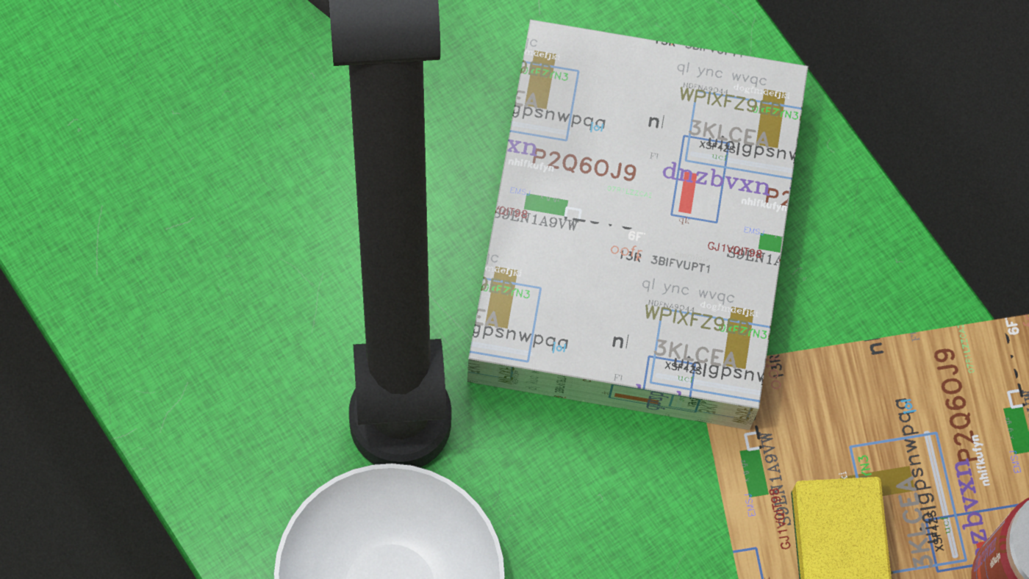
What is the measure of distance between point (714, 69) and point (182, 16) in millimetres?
402

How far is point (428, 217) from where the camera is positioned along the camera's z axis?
196.5cm

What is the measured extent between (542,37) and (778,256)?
0.779 ft

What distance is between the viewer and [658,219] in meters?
1.910

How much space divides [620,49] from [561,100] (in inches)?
2.35

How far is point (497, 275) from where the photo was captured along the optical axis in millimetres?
1893

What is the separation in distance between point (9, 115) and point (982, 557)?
2.544 feet

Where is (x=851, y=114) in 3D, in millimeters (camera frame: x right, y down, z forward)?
(339, -176, 2696)

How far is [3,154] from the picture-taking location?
1.969 m

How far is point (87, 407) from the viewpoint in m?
2.570

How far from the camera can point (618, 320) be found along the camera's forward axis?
1.885 meters

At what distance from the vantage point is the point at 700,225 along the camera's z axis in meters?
1.910

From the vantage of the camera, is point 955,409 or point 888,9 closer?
point 955,409

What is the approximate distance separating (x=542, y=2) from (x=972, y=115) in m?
0.809

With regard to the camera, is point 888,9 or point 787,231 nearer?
point 787,231

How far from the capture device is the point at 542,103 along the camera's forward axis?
193.6 cm

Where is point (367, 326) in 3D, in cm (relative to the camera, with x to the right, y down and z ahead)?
(-9.6, 2.4, 174.2)

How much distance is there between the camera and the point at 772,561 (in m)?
1.891

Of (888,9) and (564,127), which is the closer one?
(564,127)

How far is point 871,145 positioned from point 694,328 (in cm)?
85.2

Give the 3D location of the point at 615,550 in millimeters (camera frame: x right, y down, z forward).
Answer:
(71, 184, 1890)
